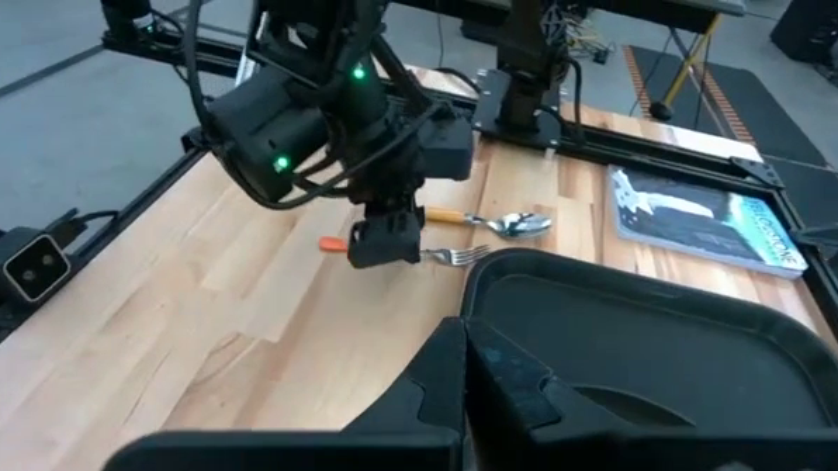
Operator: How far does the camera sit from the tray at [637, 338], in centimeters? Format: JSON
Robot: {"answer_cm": 44.6}
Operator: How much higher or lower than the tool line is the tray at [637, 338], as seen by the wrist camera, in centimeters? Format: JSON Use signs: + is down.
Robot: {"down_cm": 17.7}
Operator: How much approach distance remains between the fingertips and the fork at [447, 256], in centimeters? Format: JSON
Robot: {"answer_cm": 36.6}
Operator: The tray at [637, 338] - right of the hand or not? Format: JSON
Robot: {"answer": true}
